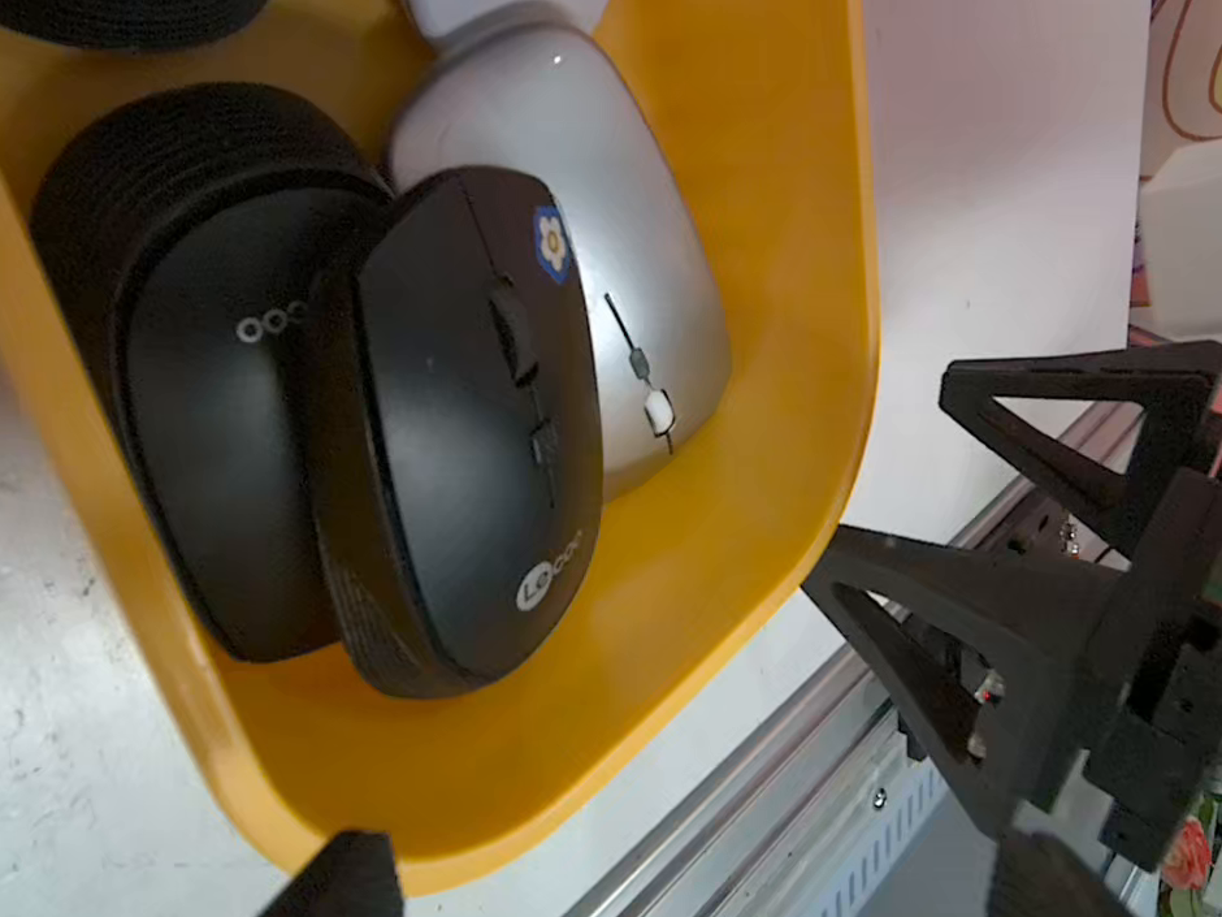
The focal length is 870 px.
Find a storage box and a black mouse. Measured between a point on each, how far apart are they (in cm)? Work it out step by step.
Storage box: at (731, 21), depth: about 20.2 cm
Black mouse: at (454, 367), depth: about 13.3 cm
Gap across the image: about 8.9 cm
Depth gap = 20.2 - 13.3 = 6.9 cm
Straight-line distance = sqrt(gap across the image^2 + depth gap^2) = sqrt(8.9^2 + 6.9^2) = 11.3 cm
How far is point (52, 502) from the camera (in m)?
0.146
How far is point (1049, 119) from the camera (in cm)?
44.6
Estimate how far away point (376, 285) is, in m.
0.124
